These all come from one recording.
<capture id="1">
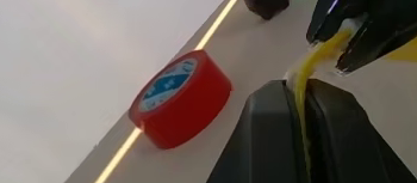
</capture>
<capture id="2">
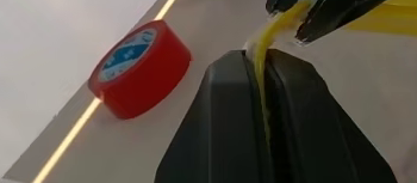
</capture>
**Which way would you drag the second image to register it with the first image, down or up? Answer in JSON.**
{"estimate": "down"}

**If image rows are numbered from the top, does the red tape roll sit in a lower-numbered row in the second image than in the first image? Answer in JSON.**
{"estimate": "yes"}

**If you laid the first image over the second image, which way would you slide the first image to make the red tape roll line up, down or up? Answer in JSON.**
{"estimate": "up"}

